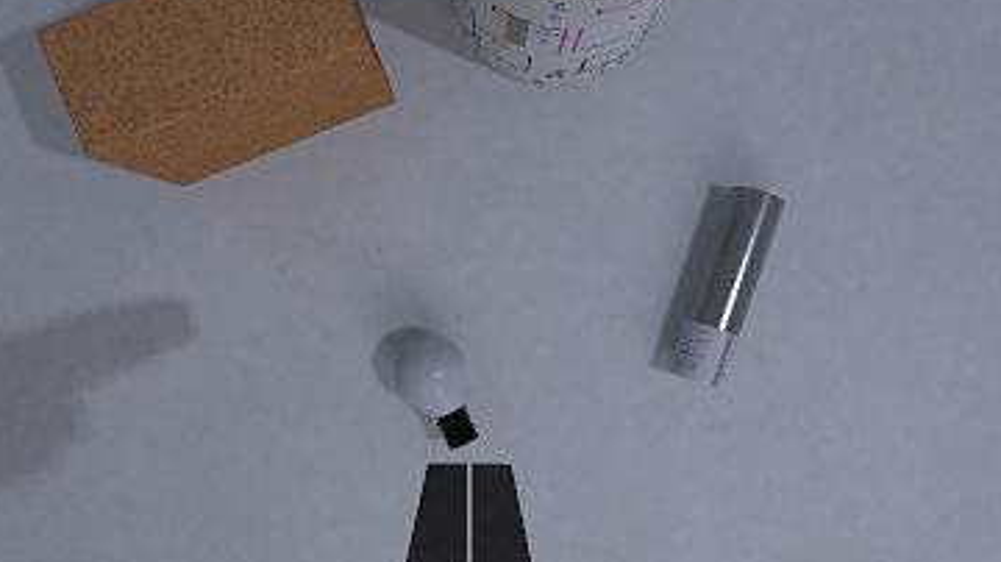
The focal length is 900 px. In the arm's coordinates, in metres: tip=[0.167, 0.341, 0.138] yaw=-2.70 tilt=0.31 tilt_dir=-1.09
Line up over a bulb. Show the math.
Bulb: at (437, 385)
Spot straight below the gripper: (476, 377)
Gap right in the picture ≈ -0.012 m
Gap up in the picture ≈ 0.000 m
Picture right, in the arm's axes = (cos(yaw), sin(yaw)) = (cos(-2.70), sin(-2.70)) = (-0.904, -0.427)
Picture up, in the arm's axes = (-sin(yaw), cos(yaw)) = (0.427, -0.904)
Move = gap right * picture right + gap up * picture up = -0.012 * (-0.904, -0.427) + 0.000 * (0.427, -0.904) = (0.011, 0.005) m
Goal = tip + move = (0.167, 0.341) + (0.011, 0.005) = (0.178, 0.346) m
Length of the move = sqrt(0.011^2 + 0.005^2) = 0.012 m
Lined up before the move (within 0.02 m)? 0.012 < 0.02, so yes
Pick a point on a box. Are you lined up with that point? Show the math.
Box: at (221, 59)
Spot straight below the gripper: (476, 377)
Gap right in the picture ≈ -0.065 m
Gap up in the picture ≈ 0.089 m
Picture right, in the arm's axes = (cos(yaw), sin(yaw)) = (cos(-2.70), sin(-2.70)) = (-0.904, -0.427)
Picture up, in the arm's axes = (-sin(yaw), cos(yaw)) = (0.427, -0.904)
Move = gap right * picture right + gap up * picture up = -0.065 * (-0.904, -0.427) + 0.089 * (0.427, -0.904) = (0.097, -0.053) m
Goal = tip + move = (0.167, 0.341) + (0.097, -0.053) = (0.264, 0.288) m
Length of the move = sqrt(0.097^2 + (-0.053)^2) = 0.111 m
Lined up (within 0.02 m)? 0.111 >= 0.02, so no
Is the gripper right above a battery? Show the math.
Battery: at (727, 285)
Spot straight below the gripper: (476, 377)
Gap right in the picture ≈ 0.082 m
Gap up in the picture ≈ 0.033 m
Picture right, in the arm's axes = (cos(yaw), sin(yaw)) = (cos(-2.70), sin(-2.70)) = (-0.904, -0.427)
Picture up, in the arm's axes = (-sin(yaw), cos(yaw)) = (0.427, -0.904)
Move = gap right * picture right + gap up * picture up = 0.082 * (-0.904, -0.427) + 0.033 * (0.427, -0.904) = (-0.060, -0.065) m
Goal = tip + move = (0.167, 0.341) + (-0.060, -0.065) = (0.107, 0.276) m
Length of the move = sqrt((-0.060)^2 + (-0.065)^2) = 0.088 m
Lined up (within 0.02 m)? 0.088 >= 0.02, so no
